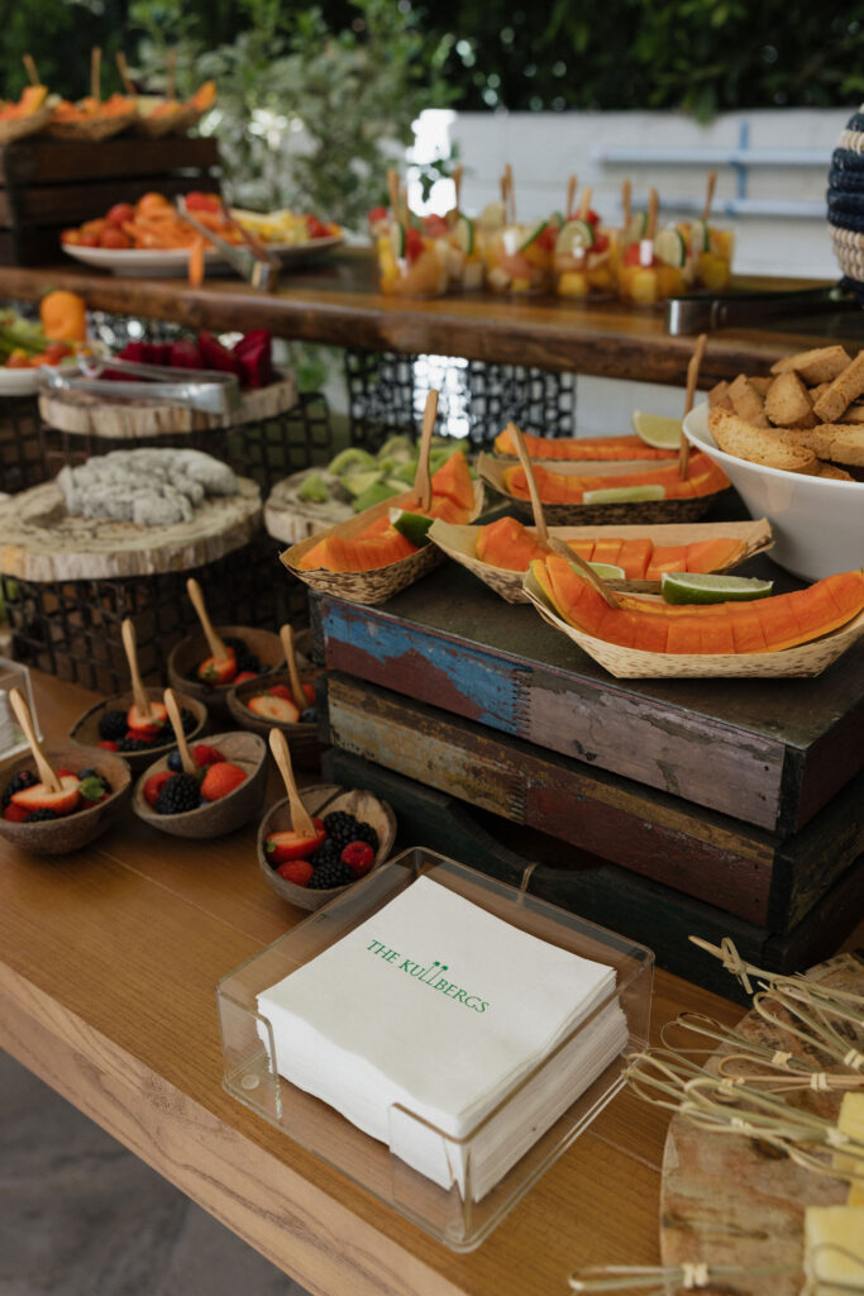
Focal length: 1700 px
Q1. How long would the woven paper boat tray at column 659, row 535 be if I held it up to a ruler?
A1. 19.9cm

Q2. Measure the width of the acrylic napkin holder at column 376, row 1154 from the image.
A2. 21.8cm

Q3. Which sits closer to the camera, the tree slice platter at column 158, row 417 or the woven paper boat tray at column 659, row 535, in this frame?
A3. the woven paper boat tray

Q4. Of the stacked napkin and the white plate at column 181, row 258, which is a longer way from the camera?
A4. the white plate

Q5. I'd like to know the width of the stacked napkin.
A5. 15.1cm

